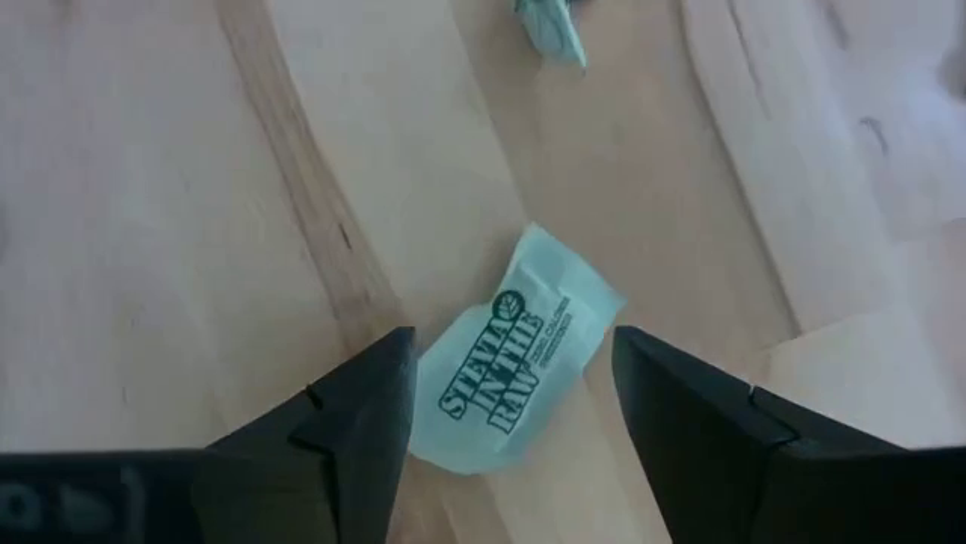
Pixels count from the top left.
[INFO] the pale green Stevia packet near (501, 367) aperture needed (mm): 32
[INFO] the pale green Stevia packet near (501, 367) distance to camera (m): 0.119
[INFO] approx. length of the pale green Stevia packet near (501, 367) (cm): 6.1
